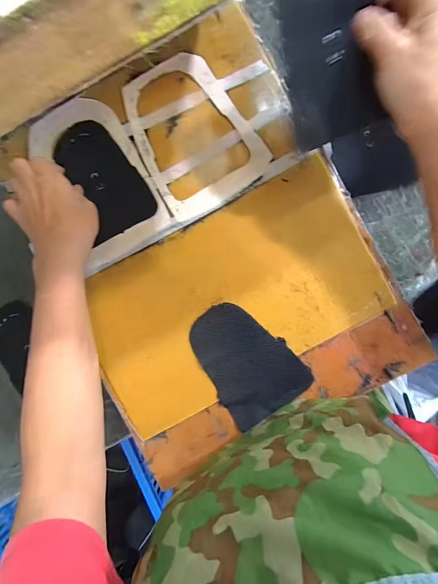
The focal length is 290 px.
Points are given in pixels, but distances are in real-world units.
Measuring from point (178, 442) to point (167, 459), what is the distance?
0.077 ft

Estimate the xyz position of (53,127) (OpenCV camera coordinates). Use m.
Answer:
(-0.199, -0.197, 0.344)

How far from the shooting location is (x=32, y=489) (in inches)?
9.81

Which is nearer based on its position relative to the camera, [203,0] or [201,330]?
[203,0]

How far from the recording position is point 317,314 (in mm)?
335

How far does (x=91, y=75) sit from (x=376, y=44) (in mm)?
219

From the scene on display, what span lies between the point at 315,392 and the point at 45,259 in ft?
1.065

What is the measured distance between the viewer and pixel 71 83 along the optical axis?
0.426 feet

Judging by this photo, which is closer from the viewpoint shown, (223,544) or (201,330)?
(223,544)

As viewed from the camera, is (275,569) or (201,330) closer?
(275,569)

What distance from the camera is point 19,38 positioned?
115 millimetres

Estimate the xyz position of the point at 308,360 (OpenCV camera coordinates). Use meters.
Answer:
(0.106, 0.080, 0.337)

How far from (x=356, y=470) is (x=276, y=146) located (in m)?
0.322

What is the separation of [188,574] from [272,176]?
0.355 m

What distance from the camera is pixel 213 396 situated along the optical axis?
13.55 inches

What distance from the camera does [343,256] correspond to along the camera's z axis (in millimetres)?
334

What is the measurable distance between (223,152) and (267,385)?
281 millimetres

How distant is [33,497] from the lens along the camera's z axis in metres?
0.247

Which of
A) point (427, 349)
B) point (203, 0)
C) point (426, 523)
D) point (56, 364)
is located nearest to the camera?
point (203, 0)

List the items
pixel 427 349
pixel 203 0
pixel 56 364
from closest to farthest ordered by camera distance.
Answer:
1. pixel 203 0
2. pixel 56 364
3. pixel 427 349

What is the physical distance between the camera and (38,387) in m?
0.263

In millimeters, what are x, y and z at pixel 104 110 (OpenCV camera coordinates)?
(-139, -219, 346)

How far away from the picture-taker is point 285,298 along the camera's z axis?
0.336 meters
